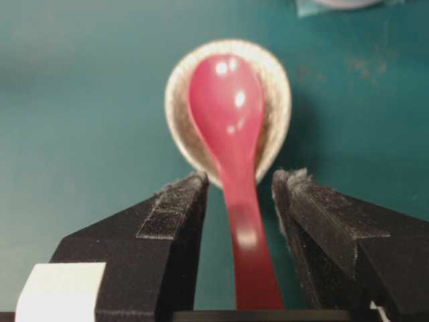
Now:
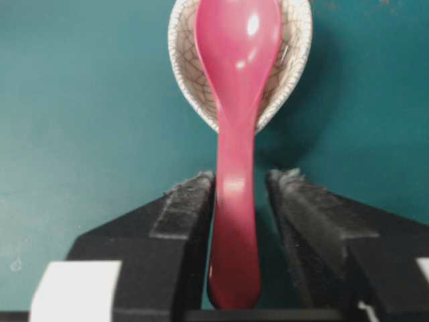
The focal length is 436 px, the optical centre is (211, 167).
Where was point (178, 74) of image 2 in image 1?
[178, 140]
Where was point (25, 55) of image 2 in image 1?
[44, 120]
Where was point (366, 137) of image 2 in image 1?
[345, 193]
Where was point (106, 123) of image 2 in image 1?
[114, 181]
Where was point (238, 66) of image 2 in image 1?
[230, 131]
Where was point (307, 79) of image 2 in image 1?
[292, 142]
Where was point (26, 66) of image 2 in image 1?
[44, 130]
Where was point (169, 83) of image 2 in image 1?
[170, 145]
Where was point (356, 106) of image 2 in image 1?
[336, 166]
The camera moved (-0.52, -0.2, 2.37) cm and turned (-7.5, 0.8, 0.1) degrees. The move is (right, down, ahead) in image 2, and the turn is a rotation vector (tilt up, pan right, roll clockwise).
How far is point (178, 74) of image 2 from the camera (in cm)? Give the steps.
Same point in image 1: (178, 140)
Lens distortion: small
Corrected for the turn = (178, 140) rotated by (7.5, -0.8, -0.1) degrees = (171, 82)
Shift in y = 82 - 74 = 8 px, too small to triangulate
Depth by eye: about 18.8 cm
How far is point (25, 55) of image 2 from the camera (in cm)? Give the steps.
Same point in image 1: (44, 120)
Lens distortion: small
Corrected for the turn = (44, 120) rotated by (7.5, -0.8, -0.1) degrees = (33, 61)
Shift in x = 33 - 25 = 8 px, too small to triangulate
Depth by eye: about 23.8 cm
